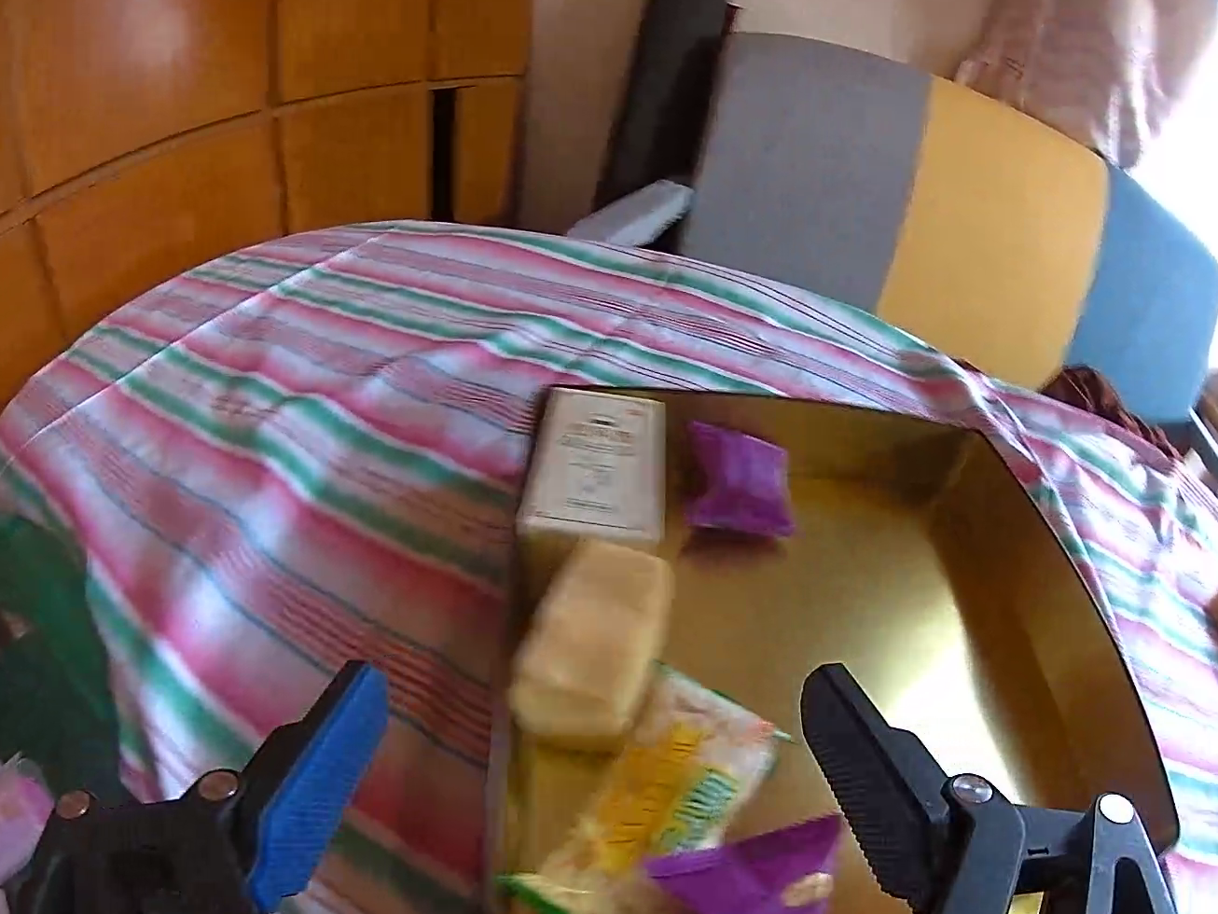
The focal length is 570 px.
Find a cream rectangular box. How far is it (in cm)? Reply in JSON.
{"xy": [594, 481], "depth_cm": 23.2}
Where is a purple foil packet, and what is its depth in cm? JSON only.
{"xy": [744, 469], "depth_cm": 27.8}
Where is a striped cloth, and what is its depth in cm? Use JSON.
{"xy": [283, 456], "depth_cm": 28.8}
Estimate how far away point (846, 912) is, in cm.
15.3
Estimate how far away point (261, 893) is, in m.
0.053
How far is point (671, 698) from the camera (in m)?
0.188
